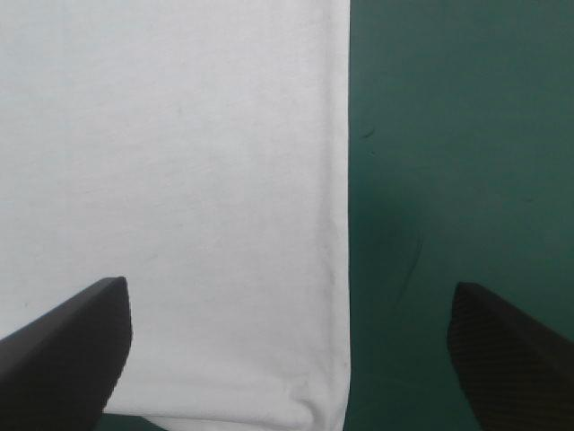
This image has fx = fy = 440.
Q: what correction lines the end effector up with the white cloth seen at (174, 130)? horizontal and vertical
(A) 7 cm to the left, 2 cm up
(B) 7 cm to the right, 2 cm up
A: A
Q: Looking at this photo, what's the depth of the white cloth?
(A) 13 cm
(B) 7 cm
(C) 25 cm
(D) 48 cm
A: C
